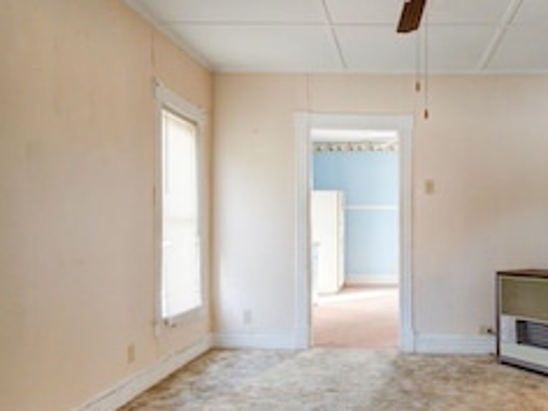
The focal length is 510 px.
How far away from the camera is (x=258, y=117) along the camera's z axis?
15.3 feet

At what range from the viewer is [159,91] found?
12.7 ft

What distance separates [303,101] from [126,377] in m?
2.57

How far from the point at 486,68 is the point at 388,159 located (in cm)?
485

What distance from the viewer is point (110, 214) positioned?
3299mm

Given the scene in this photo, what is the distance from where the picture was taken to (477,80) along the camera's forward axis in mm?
4178

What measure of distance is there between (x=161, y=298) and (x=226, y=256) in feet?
3.18

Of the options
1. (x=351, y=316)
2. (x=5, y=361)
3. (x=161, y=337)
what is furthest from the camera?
(x=351, y=316)

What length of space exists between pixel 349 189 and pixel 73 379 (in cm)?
679

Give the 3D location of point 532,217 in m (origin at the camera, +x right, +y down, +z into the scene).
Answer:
(2.26, 0.10, 4.02)

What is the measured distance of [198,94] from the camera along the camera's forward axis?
4493 millimetres

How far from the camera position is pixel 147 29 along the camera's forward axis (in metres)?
3.71

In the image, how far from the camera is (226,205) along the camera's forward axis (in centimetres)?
473

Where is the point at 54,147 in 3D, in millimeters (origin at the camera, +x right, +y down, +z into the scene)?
(-982, -269, 2802)

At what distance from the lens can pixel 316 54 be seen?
4.07 meters

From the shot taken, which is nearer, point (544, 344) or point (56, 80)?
point (56, 80)

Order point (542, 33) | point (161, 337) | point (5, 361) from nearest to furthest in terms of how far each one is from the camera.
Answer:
point (5, 361)
point (542, 33)
point (161, 337)

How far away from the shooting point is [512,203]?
407 cm

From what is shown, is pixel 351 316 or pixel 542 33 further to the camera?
pixel 351 316

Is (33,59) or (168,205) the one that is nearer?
(33,59)

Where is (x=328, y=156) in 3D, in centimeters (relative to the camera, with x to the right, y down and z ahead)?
(111, -86, 924)

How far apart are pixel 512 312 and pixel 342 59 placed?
2411 millimetres

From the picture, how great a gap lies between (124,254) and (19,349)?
38.8 inches
